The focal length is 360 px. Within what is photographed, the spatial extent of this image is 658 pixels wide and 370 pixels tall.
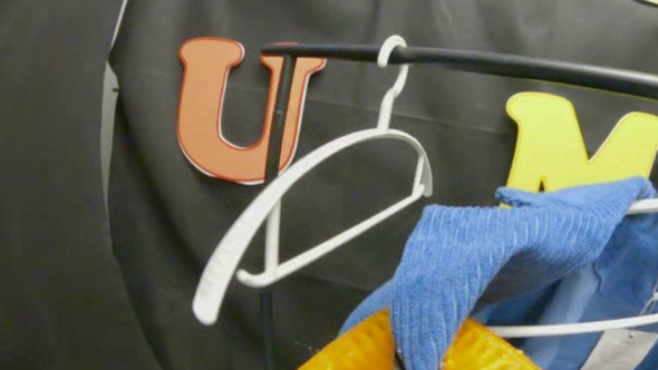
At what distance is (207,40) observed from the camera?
0.60m

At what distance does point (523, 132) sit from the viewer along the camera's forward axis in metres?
0.49

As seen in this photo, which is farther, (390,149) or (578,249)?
(390,149)

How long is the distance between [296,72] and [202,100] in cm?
19.2

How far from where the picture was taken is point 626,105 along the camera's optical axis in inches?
17.47

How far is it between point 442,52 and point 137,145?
0.65 m

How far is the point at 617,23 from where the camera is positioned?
1.335 ft

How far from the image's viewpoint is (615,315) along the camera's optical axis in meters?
0.16

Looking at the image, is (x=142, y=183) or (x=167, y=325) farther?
(x=167, y=325)

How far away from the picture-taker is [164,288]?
30.20 inches

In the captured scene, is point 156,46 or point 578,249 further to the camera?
point 156,46

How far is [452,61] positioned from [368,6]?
0.39 m

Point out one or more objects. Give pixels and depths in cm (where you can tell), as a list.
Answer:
- blue corduroy garment (511, 253)
- black rail (555, 70): 16.8 cm
- bare hanger (310, 214)

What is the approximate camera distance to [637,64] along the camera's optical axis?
0.42 meters

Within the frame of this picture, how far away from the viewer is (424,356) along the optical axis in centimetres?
9.3

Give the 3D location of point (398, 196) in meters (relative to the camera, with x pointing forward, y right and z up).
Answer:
(0.574, 0.113, -0.022)

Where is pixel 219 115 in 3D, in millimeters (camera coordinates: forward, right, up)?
(619, -205, 135)

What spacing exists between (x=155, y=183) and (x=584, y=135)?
2.675 feet
